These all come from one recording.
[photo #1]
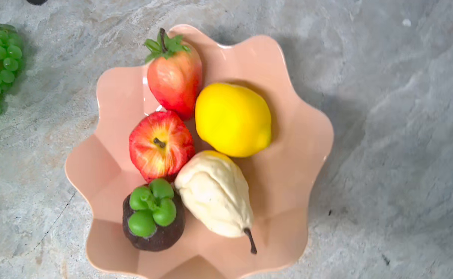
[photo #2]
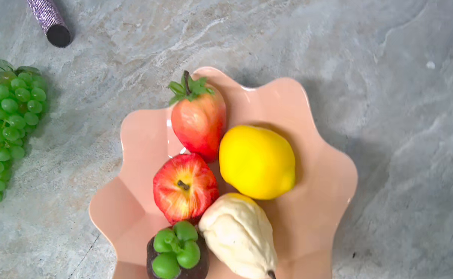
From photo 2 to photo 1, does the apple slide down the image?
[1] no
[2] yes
1

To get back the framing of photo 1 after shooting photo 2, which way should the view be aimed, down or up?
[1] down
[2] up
1

